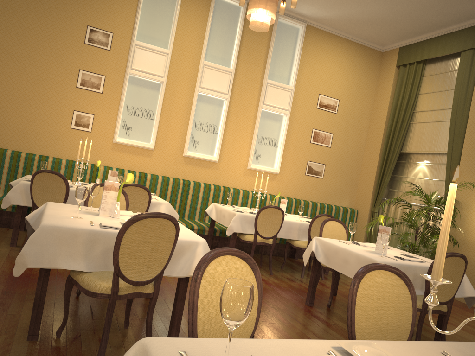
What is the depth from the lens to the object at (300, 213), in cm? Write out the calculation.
Edges: (301, 205), (299, 220)
Actual size across the line of sight ≈ 23.4 cm
Size in pixels = √((301 − 299)² + (220 − 205)²) = 15 px
Focal length ≈ 410 px
Distance from the camera = focal length × actual size / size in pixels = 410 × 23.4 / 15 = 639.6 cm
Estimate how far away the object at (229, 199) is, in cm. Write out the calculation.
Edges: (230, 191), (227, 205)
Actual size across the line of sight ≈ 22.9 cm
Size in pixels = √((230 − 227)² + (205 − 191)²) = 14 px
Distance from the camera = focal length × actual size / size in pixels = 410 × 22.9 / 14 = 670.6 cm
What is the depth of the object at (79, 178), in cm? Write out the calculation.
Edges: (81, 166), (77, 188)
Actual size across the line of sight ≈ 27.1 cm
Size in pixels = √((81 − 77)² + (188 − 166)²) = 22 px
Distance from the camera = focal length × actual size / size in pixels = 410 × 27.1 / 22 = 505.0 cm
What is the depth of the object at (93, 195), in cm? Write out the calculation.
Edges: (99, 183), (90, 209)
Actual size across the line of sight ≈ 22.6 cm
Size in pixels = √((99 − 90)² + (209 − 183)²) = 28 px
Distance from the camera = focal length × actual size / size in pixels = 410 × 22.6 / 28 = 330.9 cm
